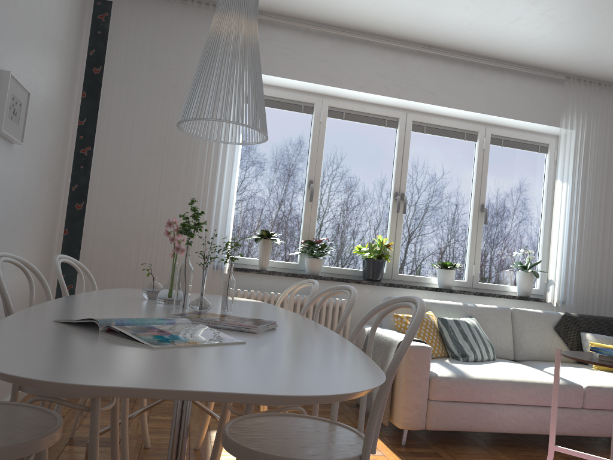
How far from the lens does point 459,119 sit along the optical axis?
15.5 feet

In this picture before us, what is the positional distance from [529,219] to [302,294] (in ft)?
7.63

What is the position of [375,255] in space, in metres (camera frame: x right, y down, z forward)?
(0.54, 0.13, 4.21)

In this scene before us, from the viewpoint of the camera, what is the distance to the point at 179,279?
1.95 meters

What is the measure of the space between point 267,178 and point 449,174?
1.62 meters

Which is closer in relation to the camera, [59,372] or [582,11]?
[59,372]

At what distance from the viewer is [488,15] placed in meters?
3.80

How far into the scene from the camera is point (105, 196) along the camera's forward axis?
3.79 metres

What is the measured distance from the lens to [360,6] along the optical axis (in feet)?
12.6

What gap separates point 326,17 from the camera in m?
4.06

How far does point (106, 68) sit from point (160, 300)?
95.6 inches

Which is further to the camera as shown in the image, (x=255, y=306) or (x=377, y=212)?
(x=377, y=212)

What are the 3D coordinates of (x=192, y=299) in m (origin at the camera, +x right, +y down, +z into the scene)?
(-0.53, 0.28, 2.48)

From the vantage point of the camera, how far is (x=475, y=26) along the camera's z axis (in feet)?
13.0

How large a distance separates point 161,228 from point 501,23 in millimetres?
2897

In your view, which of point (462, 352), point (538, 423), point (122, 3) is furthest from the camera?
point (122, 3)

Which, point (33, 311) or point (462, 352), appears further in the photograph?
point (462, 352)

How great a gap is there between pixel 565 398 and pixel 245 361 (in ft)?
9.66

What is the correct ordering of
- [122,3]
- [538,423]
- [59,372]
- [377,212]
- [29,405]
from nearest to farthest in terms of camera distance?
[59,372] → [29,405] → [538,423] → [122,3] → [377,212]

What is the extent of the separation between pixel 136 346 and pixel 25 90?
208 cm

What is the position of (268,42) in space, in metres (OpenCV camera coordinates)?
(-0.30, -1.53, 4.15)

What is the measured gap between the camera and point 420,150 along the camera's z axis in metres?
4.66

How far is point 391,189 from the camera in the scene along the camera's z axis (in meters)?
4.58
